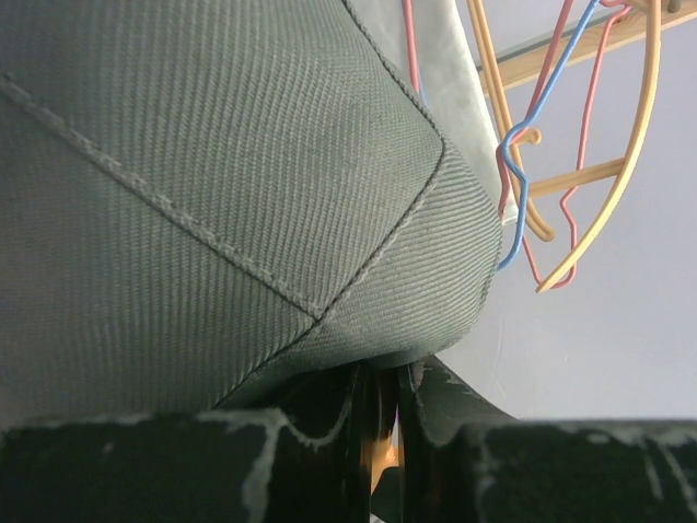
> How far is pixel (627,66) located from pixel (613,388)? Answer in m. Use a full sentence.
The segment joining pixel (627,66) and pixel (613,388) has a length of 0.51 m.
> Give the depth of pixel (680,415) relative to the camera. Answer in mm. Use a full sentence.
Measured from the camera, pixel (680,415) is 689 mm away.
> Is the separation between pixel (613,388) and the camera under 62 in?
yes
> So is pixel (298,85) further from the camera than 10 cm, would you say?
no
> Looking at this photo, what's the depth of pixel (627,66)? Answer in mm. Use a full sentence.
The estimated depth of pixel (627,66) from the camera is 684 mm.
